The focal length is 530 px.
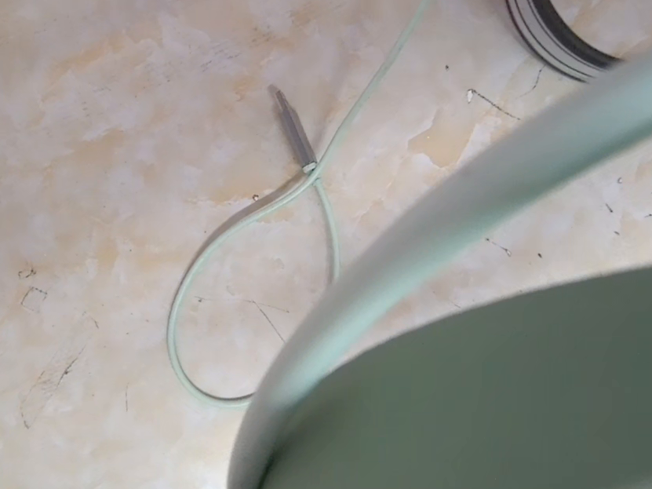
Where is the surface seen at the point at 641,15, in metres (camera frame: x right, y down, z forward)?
(0.190, -0.133, 0.358)

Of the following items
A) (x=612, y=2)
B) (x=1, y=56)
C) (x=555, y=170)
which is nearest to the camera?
(x=555, y=170)

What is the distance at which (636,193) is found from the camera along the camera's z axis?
35.2 cm

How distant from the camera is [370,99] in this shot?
1.078ft

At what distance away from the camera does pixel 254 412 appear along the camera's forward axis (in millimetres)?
82

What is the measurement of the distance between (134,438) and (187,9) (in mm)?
243

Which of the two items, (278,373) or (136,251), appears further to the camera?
(136,251)

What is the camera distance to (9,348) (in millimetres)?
286

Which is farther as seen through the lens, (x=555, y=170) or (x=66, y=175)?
(x=66, y=175)

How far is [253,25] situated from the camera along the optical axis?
319mm

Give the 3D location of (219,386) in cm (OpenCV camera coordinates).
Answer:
(-6.4, 7.7, 30.5)

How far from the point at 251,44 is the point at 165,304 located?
157mm

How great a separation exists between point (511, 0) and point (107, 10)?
24.3 cm

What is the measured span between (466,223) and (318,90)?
0.914ft

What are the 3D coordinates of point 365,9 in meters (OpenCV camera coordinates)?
(0.021, -0.136, 0.331)

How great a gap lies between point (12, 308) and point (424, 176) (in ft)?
0.844

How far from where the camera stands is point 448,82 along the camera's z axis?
0.336 m

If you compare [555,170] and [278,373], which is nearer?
[555,170]

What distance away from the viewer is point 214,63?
314 millimetres

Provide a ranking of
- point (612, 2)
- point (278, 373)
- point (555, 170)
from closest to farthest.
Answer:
point (555, 170)
point (278, 373)
point (612, 2)

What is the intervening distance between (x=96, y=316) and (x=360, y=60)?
0.216 metres

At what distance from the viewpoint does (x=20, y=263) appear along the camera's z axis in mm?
289

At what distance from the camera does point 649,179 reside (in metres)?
0.353
